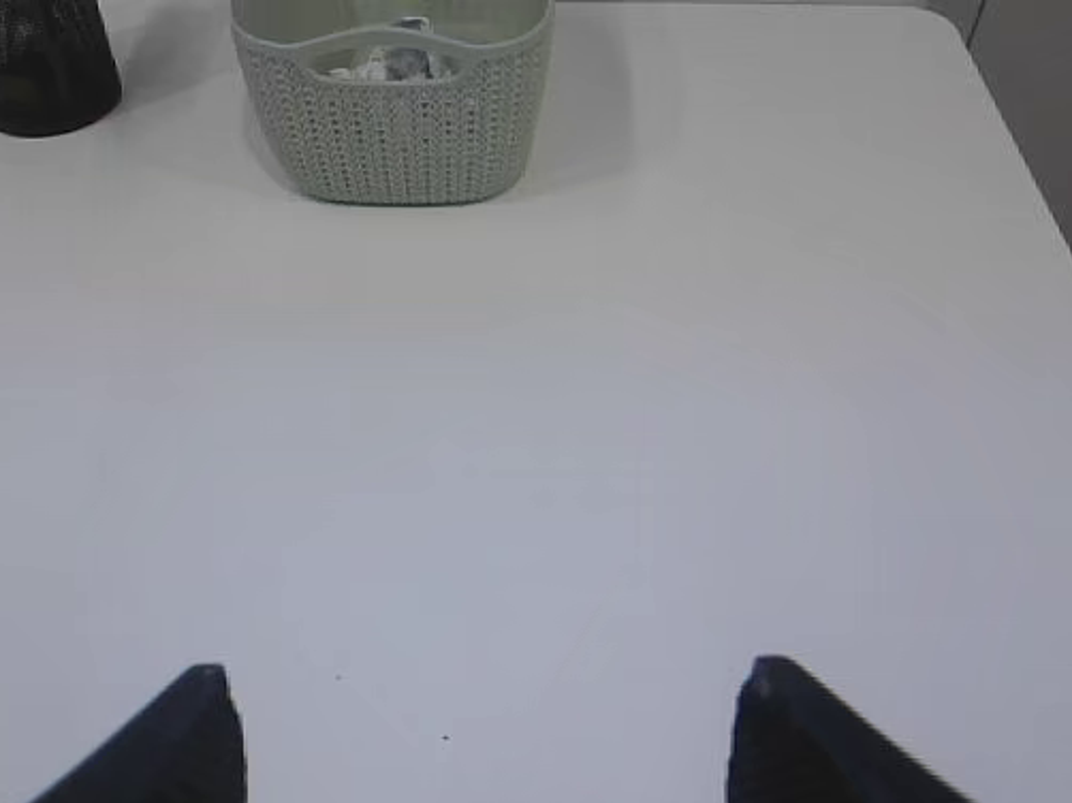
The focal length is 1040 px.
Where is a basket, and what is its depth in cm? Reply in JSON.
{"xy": [440, 139], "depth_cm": 50.1}
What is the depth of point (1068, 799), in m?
0.347
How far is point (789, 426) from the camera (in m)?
0.448
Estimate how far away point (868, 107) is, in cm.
59.3
